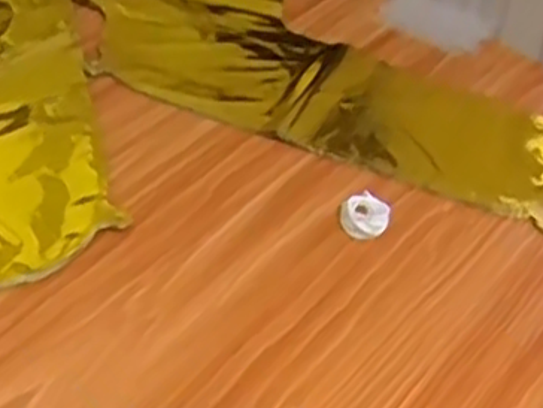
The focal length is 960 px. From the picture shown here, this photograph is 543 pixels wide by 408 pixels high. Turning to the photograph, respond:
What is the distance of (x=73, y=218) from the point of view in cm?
54.4

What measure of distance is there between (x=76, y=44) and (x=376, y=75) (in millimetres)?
215

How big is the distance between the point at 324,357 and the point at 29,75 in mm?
306

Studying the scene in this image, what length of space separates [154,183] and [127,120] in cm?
6.3

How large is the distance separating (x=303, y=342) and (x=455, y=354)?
0.263 feet

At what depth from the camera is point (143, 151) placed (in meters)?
0.596

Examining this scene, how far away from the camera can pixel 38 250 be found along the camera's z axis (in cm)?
53.0

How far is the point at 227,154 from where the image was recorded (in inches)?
23.79

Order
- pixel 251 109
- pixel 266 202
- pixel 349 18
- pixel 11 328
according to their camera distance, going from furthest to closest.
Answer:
1. pixel 349 18
2. pixel 251 109
3. pixel 266 202
4. pixel 11 328

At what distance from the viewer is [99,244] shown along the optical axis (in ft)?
1.768

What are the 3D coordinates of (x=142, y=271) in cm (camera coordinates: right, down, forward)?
(-7.1, 3.7, 52.8)

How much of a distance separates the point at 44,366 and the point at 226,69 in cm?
28.1

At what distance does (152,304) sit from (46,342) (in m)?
0.058

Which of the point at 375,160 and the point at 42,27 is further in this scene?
the point at 42,27

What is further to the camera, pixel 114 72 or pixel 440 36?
pixel 440 36

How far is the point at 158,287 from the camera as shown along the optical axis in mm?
519

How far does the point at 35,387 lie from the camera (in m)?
0.469

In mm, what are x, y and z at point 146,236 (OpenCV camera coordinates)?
(-71, 19, 546)

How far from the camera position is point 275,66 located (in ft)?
2.253

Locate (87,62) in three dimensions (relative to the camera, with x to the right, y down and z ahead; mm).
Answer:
(-128, -99, 670)

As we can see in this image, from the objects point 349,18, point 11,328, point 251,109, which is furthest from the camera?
point 349,18

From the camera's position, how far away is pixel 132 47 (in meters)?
0.685

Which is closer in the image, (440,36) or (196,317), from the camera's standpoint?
(196,317)
